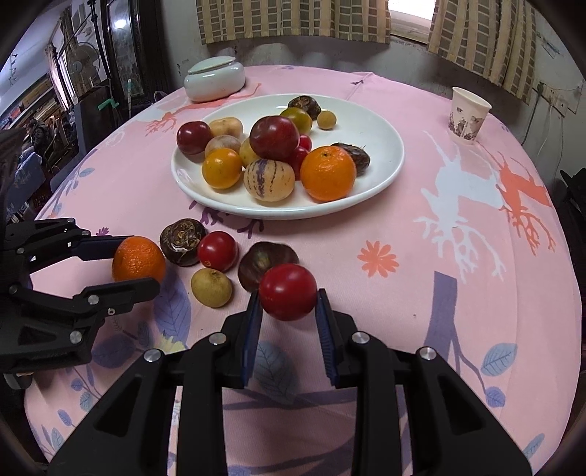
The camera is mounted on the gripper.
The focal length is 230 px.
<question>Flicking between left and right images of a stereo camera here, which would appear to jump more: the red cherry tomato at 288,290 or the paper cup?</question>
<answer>The red cherry tomato.</answer>
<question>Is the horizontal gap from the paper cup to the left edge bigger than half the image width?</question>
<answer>Yes.</answer>
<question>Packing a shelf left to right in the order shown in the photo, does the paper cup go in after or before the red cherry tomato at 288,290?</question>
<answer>After.</answer>
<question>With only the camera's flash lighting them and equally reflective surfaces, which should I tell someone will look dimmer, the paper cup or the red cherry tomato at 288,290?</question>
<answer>The paper cup.</answer>
